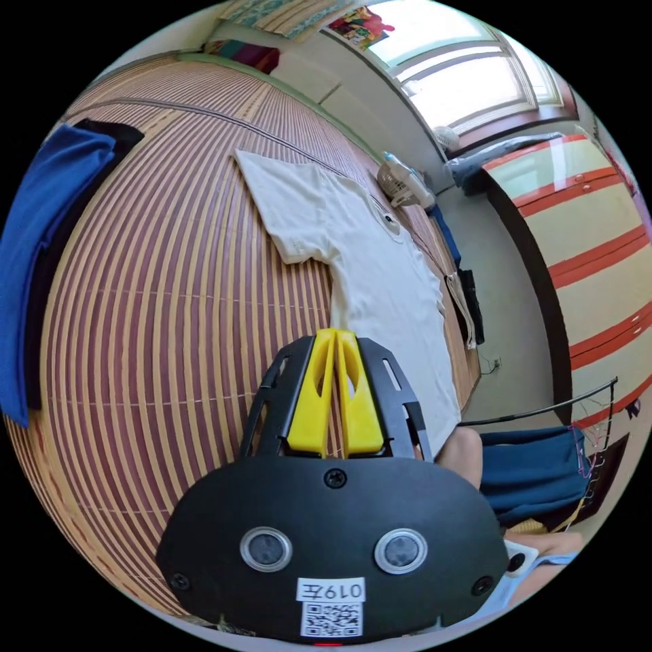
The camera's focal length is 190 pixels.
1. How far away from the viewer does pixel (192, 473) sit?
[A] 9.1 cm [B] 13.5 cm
[A] 9.1 cm
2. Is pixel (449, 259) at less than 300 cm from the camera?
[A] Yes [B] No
[A] Yes
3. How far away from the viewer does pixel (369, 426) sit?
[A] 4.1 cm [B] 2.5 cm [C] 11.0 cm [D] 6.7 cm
[D] 6.7 cm
